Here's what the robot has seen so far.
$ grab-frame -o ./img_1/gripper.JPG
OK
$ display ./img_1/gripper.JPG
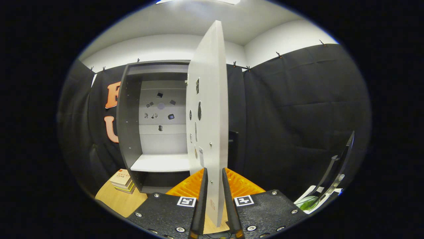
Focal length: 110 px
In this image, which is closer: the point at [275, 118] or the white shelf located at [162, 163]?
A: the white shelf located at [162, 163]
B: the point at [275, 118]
A
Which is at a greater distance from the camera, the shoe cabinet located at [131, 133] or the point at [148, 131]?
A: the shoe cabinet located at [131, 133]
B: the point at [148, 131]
B
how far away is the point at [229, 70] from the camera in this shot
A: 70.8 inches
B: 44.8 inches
B
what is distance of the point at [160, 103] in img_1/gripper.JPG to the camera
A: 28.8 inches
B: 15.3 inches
A
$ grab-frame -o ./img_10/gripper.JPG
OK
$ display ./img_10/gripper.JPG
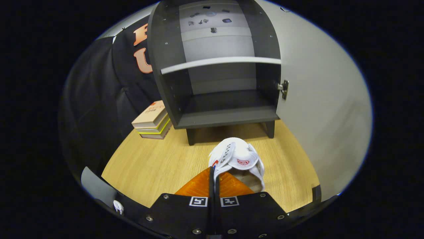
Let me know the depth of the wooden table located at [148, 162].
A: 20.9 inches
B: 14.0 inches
B
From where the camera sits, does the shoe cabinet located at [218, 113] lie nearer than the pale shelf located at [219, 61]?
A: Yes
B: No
B
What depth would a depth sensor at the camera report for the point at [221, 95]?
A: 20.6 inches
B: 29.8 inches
A
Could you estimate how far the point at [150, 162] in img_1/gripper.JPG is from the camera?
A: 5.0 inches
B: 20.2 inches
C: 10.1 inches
B
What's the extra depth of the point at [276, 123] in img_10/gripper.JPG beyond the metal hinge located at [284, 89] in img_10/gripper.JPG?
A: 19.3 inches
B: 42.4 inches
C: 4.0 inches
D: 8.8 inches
D
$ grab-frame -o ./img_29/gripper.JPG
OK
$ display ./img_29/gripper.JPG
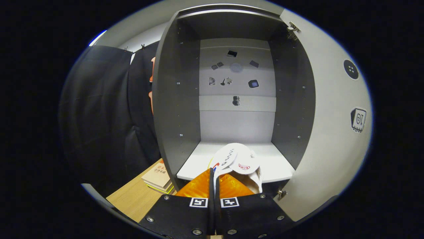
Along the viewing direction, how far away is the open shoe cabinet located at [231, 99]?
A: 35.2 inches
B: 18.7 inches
B
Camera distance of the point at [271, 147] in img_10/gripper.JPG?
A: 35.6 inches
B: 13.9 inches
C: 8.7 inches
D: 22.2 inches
B
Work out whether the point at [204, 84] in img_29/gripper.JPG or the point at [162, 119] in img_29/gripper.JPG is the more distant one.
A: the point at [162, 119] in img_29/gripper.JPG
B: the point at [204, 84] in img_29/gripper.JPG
B
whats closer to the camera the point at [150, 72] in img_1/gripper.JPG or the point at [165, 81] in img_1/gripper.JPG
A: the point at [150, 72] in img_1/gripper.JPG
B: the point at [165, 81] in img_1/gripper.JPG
A
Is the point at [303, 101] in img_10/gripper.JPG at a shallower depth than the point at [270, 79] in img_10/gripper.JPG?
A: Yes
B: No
A
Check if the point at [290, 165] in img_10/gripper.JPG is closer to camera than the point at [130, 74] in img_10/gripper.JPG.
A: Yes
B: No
A
